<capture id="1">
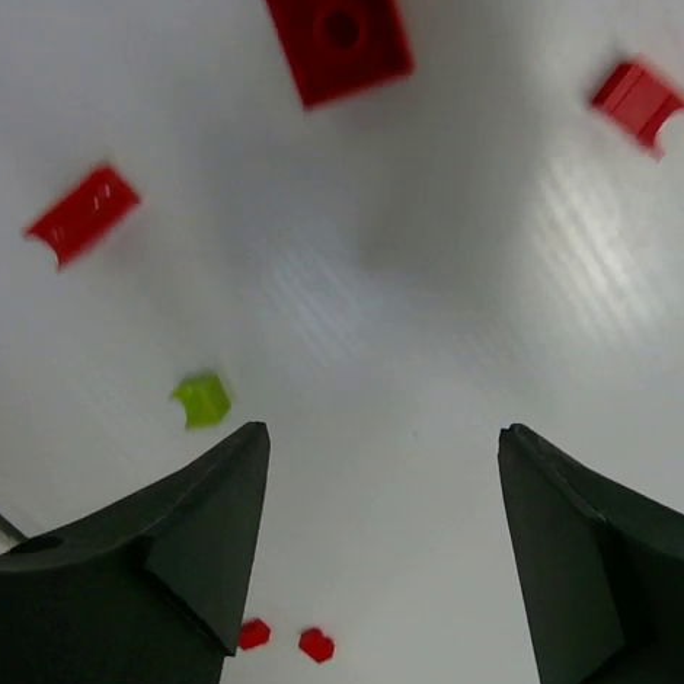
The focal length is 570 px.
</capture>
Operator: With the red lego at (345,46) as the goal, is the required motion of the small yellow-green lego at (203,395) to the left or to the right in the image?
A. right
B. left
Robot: A
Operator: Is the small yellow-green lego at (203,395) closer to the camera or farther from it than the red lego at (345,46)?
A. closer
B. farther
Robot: B
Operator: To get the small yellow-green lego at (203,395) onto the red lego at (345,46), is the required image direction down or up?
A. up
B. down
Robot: A
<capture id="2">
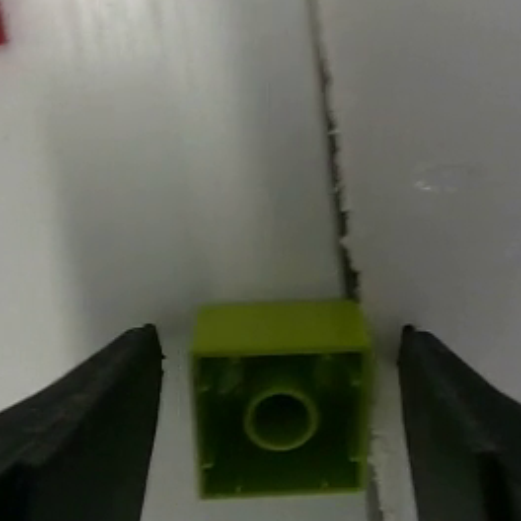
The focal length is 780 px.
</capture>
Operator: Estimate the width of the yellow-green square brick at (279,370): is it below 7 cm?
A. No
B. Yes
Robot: B
